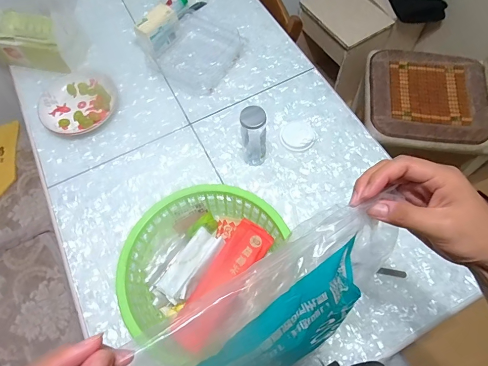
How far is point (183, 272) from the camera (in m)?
0.601
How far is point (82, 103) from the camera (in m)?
0.856
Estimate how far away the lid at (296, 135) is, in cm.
80.5
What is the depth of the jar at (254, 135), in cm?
72.0
